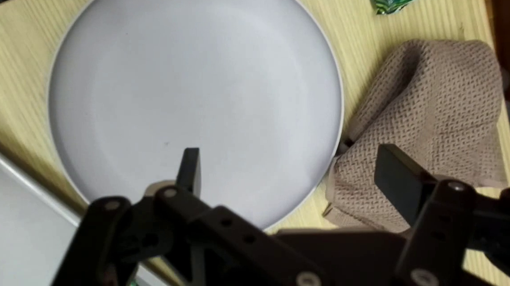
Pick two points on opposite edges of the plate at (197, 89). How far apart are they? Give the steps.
True span ≈ 26.1 cm
Edges: (52, 66), (343, 112)
Span in the image = √((343 − 52)² + (112 − 66)²) = 295 px
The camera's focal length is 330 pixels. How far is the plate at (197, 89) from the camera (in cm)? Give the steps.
Distance = focal length × true span / span in the image = 330 × 26.1 / 295 = 29.2 cm
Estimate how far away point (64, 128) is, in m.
0.290
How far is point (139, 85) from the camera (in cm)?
29.5
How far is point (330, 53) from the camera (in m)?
0.293
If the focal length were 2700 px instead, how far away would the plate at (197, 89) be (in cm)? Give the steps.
Distance = focal length × true span / span in the image = 2700 × 26.1 / 295 = 238.9 cm
